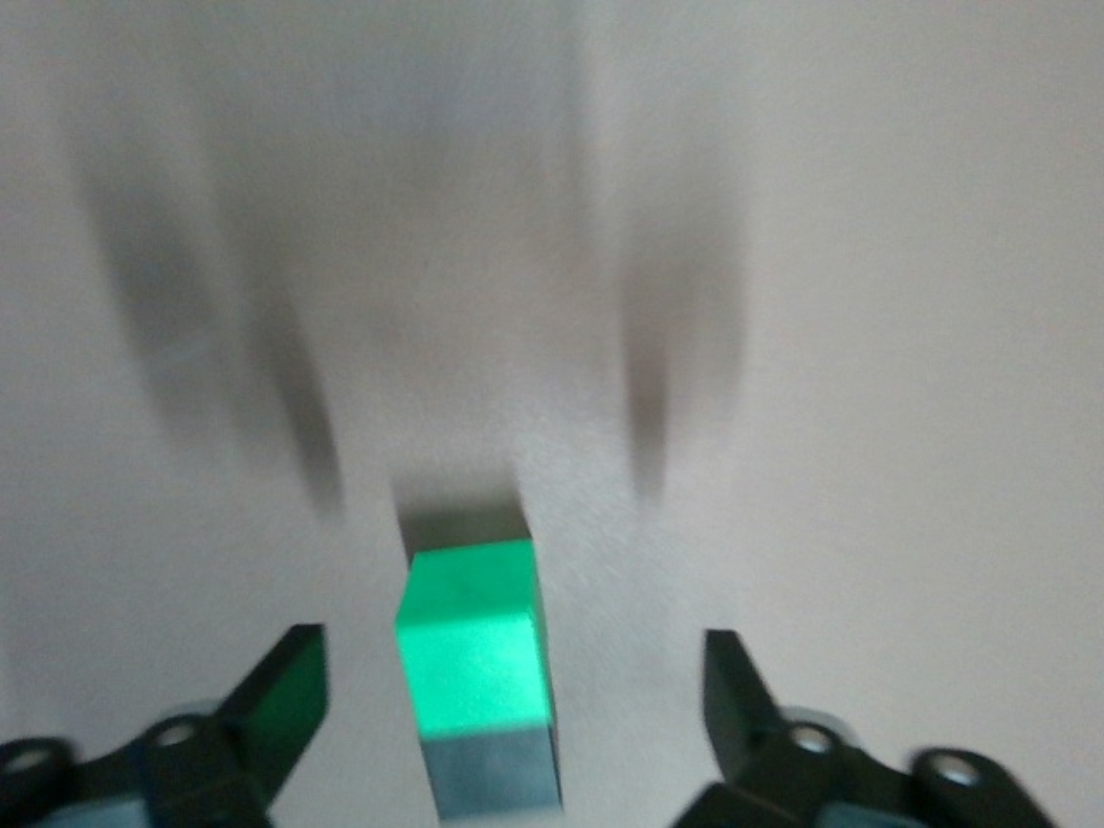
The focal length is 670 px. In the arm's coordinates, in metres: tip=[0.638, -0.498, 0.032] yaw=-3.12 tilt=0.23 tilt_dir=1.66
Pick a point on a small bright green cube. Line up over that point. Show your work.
Small bright green cube: pixel (471, 656)
Going straight down, the gripper lands at: (515, 672)
Gap right in the image ~ -0.010 m
Gap up in the image ~ 0.005 m
Image right, in the arm's axes = (cos(yaw), sin(yaw)) = (cos(-3.12), sin(-3.12)) = (-1.000, -0.022)
Image up, in the arm's axes = (-sin(yaw), cos(yaw)) = (0.022, -1.000)
Move = gap right * image right + gap up * image up = -0.010 * (-1.000, -0.022) + 0.005 * (0.022, -1.000) = (0.010, -0.005) m
Target = tip + move = (0.638, -0.498) + (0.010, -0.005) = (0.648, -0.503) m
Length of the move = sqrt(0.010**2 + (-0.005)**2) = 0.011 m
Already lined up (within 0.02 m)? 0.011 < 0.02, so yes
